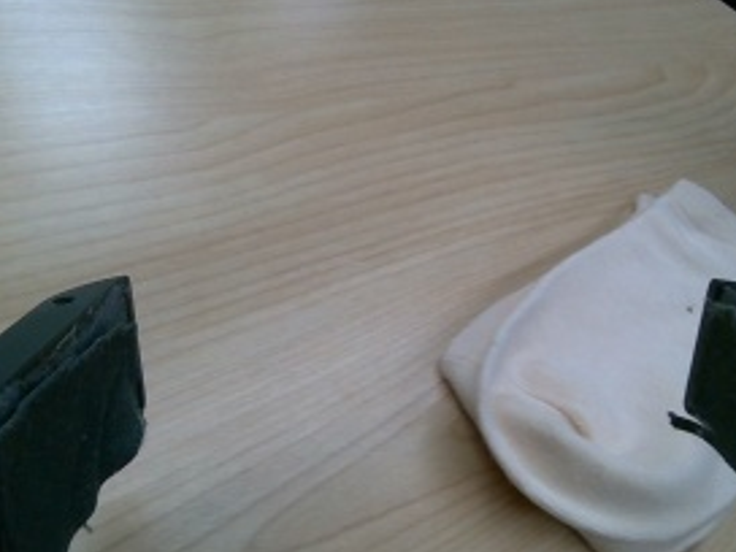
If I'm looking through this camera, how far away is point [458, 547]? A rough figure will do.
Around 13 centimeters.

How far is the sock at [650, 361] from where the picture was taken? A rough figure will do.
Around 18 centimeters.

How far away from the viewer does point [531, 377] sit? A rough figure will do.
Around 16 centimeters.

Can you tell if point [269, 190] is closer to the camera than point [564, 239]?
Yes.

